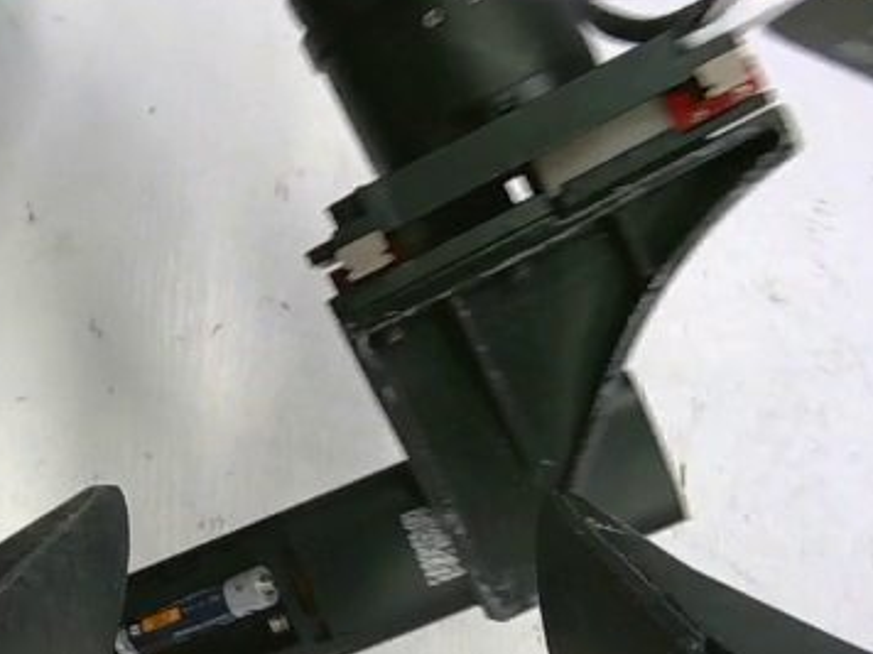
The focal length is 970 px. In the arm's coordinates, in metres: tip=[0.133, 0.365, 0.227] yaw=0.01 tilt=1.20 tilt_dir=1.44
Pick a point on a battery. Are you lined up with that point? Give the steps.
Battery: pixel (246, 593)
Going straight down, the gripper lands at: (199, 578)
Gap right in the image ≈ 0.010 m
Gap up in the image ≈ -0.003 m
Image right, in the arm's axes = (cos(yaw), sin(yaw)) = (cos(0.01), sin(0.01)) = (1.000, 0.010)
Image up, in the arm's axes = (-sin(yaw), cos(yaw)) = (-0.010, 1.000)
Move = gap right · image right + gap up · image up = 0.010 · (1.000, 0.010) + (-0.003) · (-0.010, 1.000) = (0.010, -0.003) m
New position = tip + move = (0.133, 0.365) + (0.010, -0.003) = (0.143, 0.362) m
Distance to move = √(0.010² + (-0.003)²) = 0.010 m
Lined up (within 0.02 m)? 0.010 < 0.02, so yes
